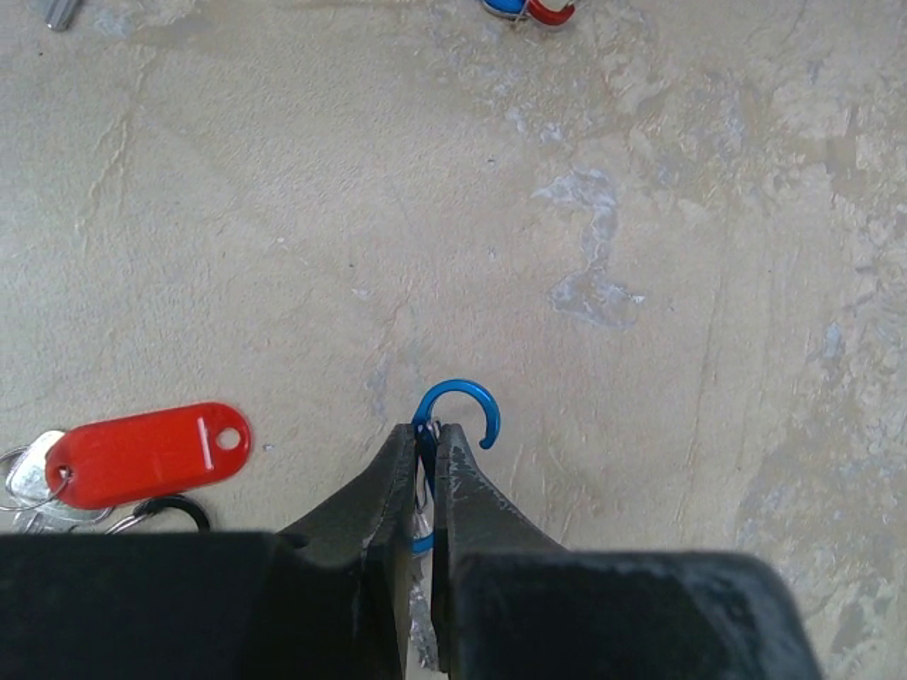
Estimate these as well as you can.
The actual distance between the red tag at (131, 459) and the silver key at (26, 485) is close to 2.5cm.
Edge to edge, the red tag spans 2.1cm.
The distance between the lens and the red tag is 14.4cm.
